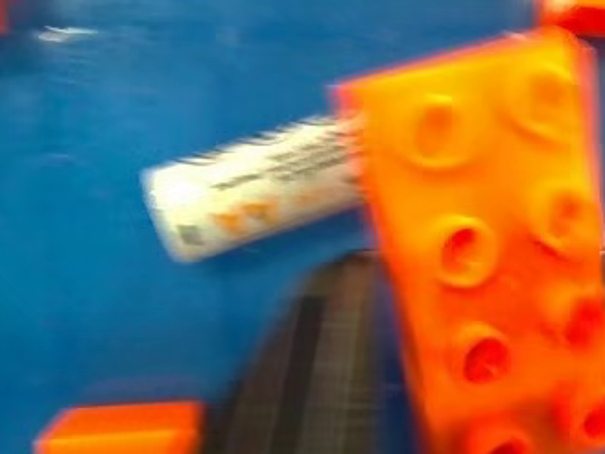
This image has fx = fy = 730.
1. I'd like the distance from the camera to the spot at pixel x=415, y=157. No need to be exact.
About 10 cm.
2. Along the viewing direction, how far away is the spot at pixel x=214, y=157? No need to be exact.
The depth is 12 cm.
3. What's the length of the vector from the spot at pixel x=181, y=268 to the battery near x=257, y=187? No need to be exact.
About 2 cm, straight-line.
4. Find out if the spot at pixel x=441, y=19 is farther than 6 cm from the camera
Answer yes or no.
yes
5. Give an estimate of the distance between the spot at pixel x=441, y=19 and the spot at pixel x=74, y=189. No need to be exact.
Approximately 7 cm.
6. Roughly how far is the spot at pixel x=179, y=390 from the spot at pixel x=415, y=157 in the actual scene? No need to be exact.
Best guess: 6 cm.
